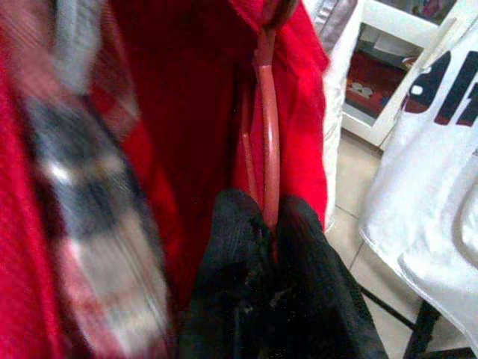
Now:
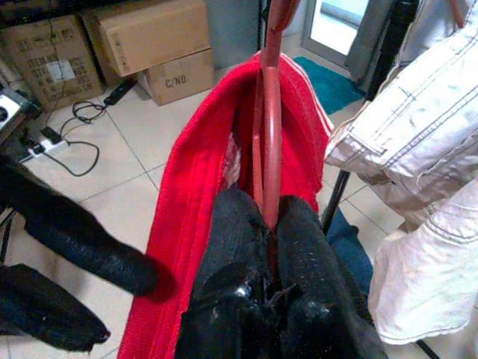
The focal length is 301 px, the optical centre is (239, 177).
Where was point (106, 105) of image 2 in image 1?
out of view
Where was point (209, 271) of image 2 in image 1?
on the gripper
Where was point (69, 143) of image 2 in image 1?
out of view
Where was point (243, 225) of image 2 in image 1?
on the gripper
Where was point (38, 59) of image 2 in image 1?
out of view
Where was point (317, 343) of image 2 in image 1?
on the gripper
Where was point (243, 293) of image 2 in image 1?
moved
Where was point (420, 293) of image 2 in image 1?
hidden
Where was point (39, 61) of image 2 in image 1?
out of view
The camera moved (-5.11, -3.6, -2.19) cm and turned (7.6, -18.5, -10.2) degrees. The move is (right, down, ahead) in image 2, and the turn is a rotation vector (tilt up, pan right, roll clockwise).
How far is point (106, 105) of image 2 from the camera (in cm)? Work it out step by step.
In image 1: out of view, so can't triangulate
Estimated depth ≈ 150.2 cm
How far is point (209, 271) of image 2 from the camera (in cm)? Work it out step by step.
In image 1: it moves with the camera, so can't triangulate
Estimated depth ≈ 6.2 cm
